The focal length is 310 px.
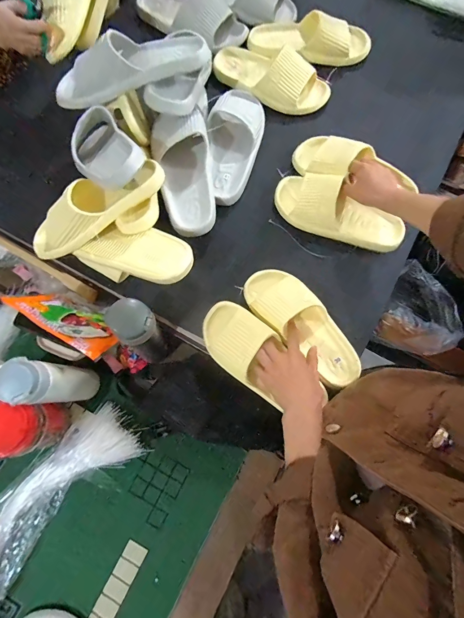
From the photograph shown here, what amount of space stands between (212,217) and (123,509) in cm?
58.3

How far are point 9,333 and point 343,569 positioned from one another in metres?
0.736

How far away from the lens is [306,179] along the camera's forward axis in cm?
60.6

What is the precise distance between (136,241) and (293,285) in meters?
0.287

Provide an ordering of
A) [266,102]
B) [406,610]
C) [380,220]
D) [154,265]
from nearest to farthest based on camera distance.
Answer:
[406,610]
[154,265]
[380,220]
[266,102]

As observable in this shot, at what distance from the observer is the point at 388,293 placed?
0.723 m

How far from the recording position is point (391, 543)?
0.207m

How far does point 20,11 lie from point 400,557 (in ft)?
3.064

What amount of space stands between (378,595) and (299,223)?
0.541m

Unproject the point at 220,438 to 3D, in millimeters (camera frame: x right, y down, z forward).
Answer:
(-23, 263, 630)

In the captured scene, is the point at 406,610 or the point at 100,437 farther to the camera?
the point at 100,437

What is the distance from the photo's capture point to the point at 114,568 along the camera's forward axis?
570 millimetres

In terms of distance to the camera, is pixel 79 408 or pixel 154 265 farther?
pixel 79 408

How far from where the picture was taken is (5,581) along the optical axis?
554 mm

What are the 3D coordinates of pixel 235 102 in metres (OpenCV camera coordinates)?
(0.007, -0.422, 0.637)

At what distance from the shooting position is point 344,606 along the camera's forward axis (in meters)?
0.199

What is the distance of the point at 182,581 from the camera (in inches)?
22.64

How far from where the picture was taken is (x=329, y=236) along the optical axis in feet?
1.982

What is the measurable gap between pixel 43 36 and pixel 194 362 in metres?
0.689

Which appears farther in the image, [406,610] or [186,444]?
[186,444]

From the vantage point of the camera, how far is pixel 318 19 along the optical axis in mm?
682

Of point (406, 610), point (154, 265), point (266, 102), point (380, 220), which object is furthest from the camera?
point (266, 102)

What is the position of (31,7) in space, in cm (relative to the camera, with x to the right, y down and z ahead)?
(-36.6, -55.0, 56.7)
